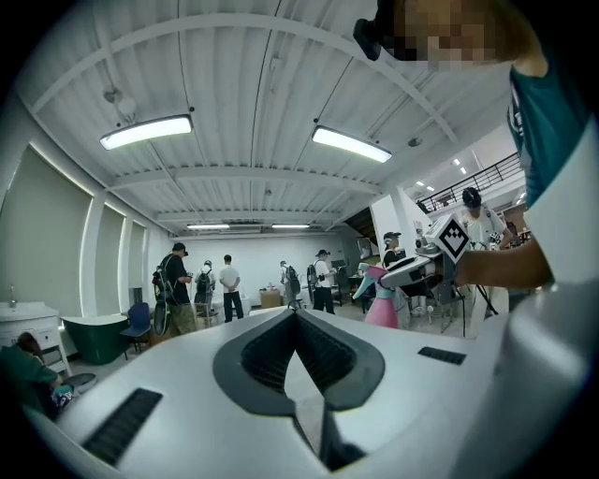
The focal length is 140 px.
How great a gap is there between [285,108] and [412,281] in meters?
1.893

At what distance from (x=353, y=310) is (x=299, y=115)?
166.60 inches

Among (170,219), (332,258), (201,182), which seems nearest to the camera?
(201,182)

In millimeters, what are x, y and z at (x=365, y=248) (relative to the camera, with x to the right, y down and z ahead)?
(2123, 302, 4290)

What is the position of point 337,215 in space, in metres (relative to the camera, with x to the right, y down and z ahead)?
(1.270, -0.783, 4.593)

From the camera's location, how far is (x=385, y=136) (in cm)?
166.2

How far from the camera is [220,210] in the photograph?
11.557 ft

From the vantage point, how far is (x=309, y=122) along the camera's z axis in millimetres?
1460

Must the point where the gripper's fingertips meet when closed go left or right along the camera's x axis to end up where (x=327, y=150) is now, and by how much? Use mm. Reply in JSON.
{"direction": "right", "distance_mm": 426}

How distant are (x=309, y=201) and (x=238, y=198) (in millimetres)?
1811

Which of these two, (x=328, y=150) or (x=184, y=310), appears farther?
(x=328, y=150)

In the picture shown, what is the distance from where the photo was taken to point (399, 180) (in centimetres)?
253.4

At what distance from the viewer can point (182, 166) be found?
5.800ft

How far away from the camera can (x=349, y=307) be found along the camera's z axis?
12.232 feet

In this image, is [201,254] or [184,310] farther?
[201,254]

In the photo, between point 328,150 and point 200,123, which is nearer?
point 200,123

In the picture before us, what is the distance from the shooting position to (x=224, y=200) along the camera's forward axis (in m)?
3.100

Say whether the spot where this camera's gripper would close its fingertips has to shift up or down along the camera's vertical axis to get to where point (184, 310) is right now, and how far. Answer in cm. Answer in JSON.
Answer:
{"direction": "down", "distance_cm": 87.5}

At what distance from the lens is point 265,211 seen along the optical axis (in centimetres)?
391.0

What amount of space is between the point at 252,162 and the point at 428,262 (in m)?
2.446

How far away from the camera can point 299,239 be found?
5.061 meters

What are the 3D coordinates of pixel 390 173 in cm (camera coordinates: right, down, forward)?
(202.0, -145.2, 264.6)

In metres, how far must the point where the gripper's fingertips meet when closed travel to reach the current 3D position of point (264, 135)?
2.098

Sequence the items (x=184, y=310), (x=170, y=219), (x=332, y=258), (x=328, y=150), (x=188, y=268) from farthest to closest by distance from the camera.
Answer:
(x=332, y=258) → (x=188, y=268) → (x=170, y=219) → (x=328, y=150) → (x=184, y=310)

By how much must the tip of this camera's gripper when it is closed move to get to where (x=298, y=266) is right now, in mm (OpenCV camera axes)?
(-53, 912, 4837)

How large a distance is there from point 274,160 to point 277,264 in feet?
11.312

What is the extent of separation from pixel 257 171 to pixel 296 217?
217.4 cm
